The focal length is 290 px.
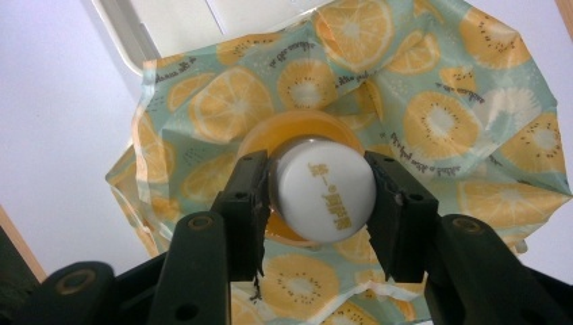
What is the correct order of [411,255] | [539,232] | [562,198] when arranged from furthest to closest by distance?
[539,232]
[562,198]
[411,255]

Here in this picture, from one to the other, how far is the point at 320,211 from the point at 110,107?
215 millimetres

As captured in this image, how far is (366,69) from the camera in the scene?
19.0 cm

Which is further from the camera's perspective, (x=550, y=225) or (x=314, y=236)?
(x=550, y=225)

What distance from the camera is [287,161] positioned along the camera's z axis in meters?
0.091

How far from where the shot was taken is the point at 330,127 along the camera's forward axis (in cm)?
13.2

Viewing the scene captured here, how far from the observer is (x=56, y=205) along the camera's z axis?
232 millimetres

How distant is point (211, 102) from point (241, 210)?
99 mm

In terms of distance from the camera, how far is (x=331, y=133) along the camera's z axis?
13.1 centimetres

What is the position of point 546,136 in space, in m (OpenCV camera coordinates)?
(0.157, -0.016, 0.175)

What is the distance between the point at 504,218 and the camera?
16.5cm

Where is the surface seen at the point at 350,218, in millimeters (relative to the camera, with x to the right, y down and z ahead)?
(20, 17, 90)

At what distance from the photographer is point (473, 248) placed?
62 mm

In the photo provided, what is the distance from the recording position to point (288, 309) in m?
0.182

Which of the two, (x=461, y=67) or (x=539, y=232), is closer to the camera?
(x=461, y=67)

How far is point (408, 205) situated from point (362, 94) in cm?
16.5

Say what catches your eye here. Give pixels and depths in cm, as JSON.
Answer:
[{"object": "white cap", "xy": [325, 190], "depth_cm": 8.9}]

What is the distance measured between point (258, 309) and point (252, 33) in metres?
0.204
